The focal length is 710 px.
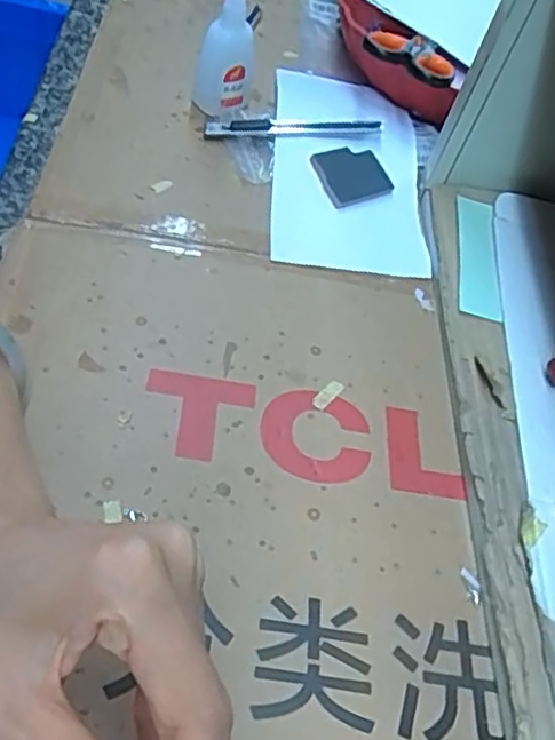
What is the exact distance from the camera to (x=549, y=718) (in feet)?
0.97

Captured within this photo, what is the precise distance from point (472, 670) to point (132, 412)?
19.6 cm

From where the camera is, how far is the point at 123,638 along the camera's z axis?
0.19 meters

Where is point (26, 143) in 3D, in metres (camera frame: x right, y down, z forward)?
(-0.174, -0.157, 0.476)

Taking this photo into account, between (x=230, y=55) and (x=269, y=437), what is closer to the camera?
(x=269, y=437)

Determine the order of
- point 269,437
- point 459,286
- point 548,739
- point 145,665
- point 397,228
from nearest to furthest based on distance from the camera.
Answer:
point 145,665 < point 548,739 < point 269,437 < point 459,286 < point 397,228

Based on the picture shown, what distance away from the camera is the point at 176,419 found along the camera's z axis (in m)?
0.36

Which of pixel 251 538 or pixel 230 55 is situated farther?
pixel 230 55

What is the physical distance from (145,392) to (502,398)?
0.19 metres

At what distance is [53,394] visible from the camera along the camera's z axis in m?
0.35

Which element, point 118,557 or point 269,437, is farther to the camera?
point 269,437

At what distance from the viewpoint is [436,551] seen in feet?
1.15

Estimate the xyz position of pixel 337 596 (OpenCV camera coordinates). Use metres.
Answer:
(0.026, 0.102, 0.325)

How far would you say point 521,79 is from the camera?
1.460 ft

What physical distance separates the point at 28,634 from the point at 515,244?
38.5 centimetres

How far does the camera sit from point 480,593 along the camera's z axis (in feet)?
1.11

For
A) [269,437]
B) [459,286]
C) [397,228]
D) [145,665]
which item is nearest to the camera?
[145,665]

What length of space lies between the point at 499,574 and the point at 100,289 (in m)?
0.26

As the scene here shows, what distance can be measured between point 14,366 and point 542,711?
26.9 centimetres

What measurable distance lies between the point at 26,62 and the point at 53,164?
475 millimetres

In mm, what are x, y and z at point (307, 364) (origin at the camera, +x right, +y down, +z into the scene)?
(16, -3, 398)

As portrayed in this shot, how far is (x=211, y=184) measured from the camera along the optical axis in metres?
0.48

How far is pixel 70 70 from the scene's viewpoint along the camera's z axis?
539 millimetres
